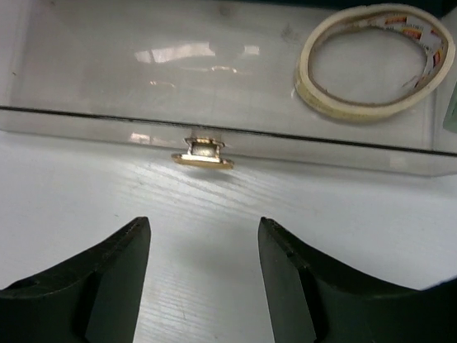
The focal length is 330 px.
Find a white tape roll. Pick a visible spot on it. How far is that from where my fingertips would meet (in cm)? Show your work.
Where the fingertips would meet: at (202, 225), depth ≈ 14.9 cm
White tape roll: at (412, 21), depth ≈ 22.6 cm
Forward = object depth - fingertip depth = 22.6 - 14.9 = 7.7 cm
Right of the fingertips ≈ 14.7 cm
Down from the fingertips ≈ -13.1 cm
Total distance = sqrt(forward^2 + right^2 + down^2) = sqrt(7.7^2 + 14.7^2 + (-13.1)^2) = 21.1 cm
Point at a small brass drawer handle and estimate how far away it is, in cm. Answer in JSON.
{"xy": [202, 154], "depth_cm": 20.3}
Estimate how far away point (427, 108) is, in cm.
23.5
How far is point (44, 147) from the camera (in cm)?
25.0
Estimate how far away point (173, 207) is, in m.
0.24
